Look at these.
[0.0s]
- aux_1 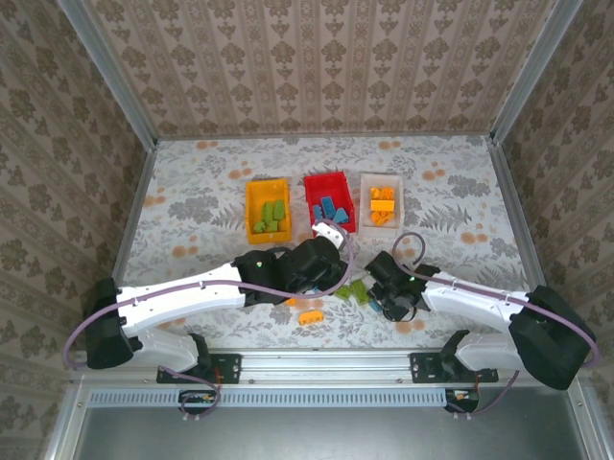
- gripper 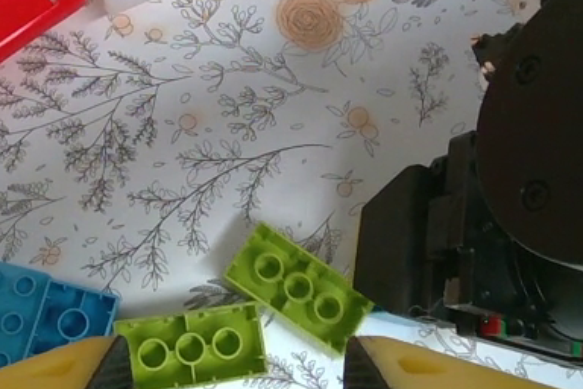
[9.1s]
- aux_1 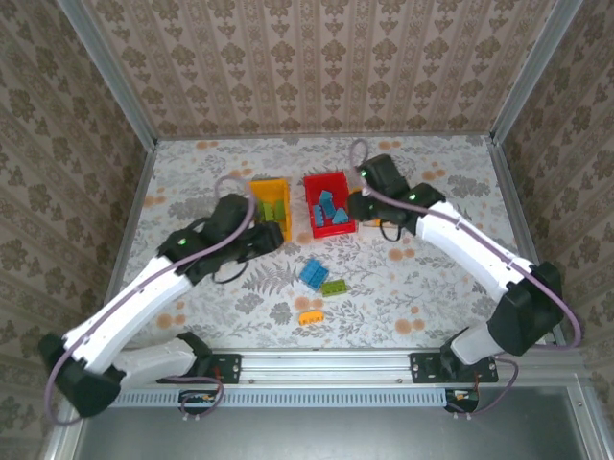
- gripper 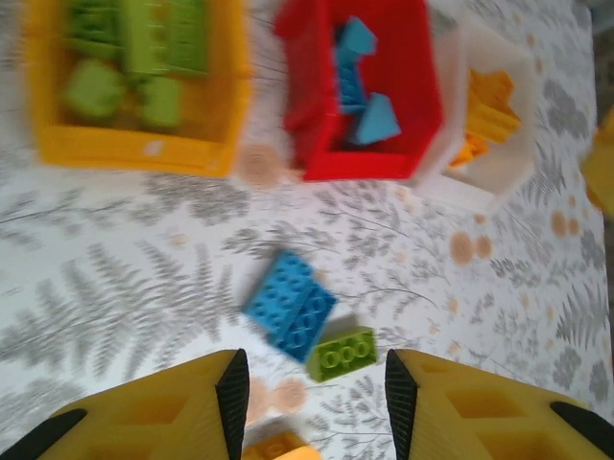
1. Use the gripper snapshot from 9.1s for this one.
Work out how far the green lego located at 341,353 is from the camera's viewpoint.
roughly 0.320 m
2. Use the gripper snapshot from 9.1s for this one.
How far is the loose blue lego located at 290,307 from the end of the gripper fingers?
roughly 0.209 m
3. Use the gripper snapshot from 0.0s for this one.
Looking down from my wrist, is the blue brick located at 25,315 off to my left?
yes
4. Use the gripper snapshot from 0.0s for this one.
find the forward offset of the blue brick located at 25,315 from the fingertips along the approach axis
roughly 0.125 m
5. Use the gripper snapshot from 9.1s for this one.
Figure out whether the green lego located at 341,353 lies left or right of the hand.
right
